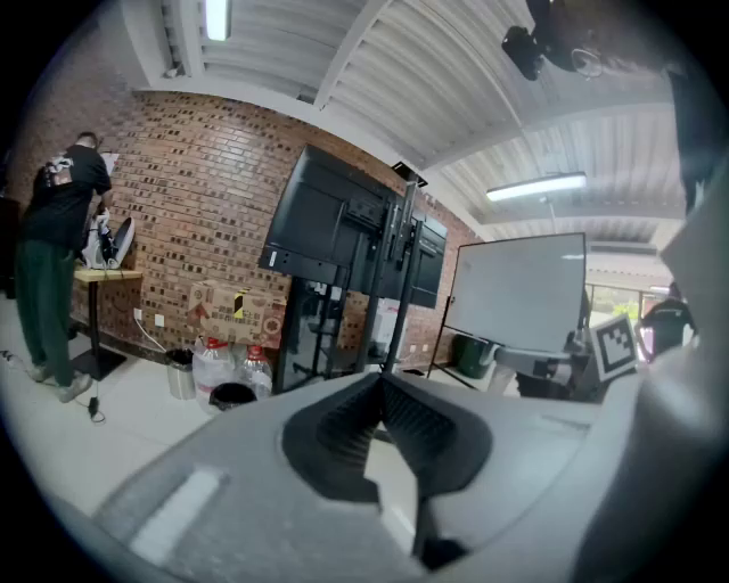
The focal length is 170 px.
Q: For this image, determine the depth of the spot at (254, 350). Report lengths in feet. Return JSON.
A: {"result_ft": 2.9}
Q: The screen stand located at (379, 270): less than 4.6 ft from camera? Return JSON.
A: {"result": true}
Q: The spot at (366, 169): more than 2.8 ft from the lens or not? Return JSON.
A: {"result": true}
Q: Of the spot at (486, 326) and the spot at (434, 317), which lies nearer to the camera? Return JSON.
A: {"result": "spot at (486, 326)"}
Q: Estimate the distance from the camera to the spot at (483, 380). Report lengths in feet. Return JSON.
A: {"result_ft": 7.2}
Q: Give me the range from the camera to the spot at (367, 219). Report lengths in feet. Return JSON.
A: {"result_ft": 2.5}
